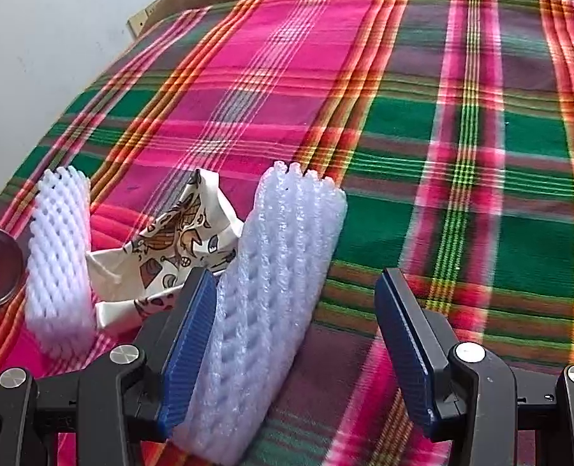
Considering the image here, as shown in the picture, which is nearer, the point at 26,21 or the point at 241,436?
the point at 241,436

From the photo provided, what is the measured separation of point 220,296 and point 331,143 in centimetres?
11.0

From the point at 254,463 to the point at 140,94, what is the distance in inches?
10.90

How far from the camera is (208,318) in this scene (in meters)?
0.11

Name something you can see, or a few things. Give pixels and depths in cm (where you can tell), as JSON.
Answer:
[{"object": "bigger foam net", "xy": [275, 301]}, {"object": "crumpled wrapper", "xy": [167, 250], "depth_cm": 16.6}, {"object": "plaid blanket", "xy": [492, 154], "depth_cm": 17.0}]

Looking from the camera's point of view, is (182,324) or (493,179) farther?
(493,179)

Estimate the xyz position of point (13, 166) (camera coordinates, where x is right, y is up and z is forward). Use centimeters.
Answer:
(-80.6, 17.0, 94.4)

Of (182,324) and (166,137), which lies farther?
(166,137)

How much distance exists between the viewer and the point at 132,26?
1135 millimetres

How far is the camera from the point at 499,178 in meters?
0.16

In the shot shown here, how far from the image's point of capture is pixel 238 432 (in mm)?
114

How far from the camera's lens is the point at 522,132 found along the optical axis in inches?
6.76

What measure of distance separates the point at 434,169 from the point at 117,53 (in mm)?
1272

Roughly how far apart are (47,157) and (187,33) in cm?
17.5

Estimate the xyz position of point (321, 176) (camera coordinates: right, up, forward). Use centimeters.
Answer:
(1.7, 2.8, 19.1)

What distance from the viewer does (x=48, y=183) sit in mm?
199

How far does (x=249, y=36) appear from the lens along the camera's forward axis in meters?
0.29

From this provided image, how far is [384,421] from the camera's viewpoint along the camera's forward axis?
4.80 inches
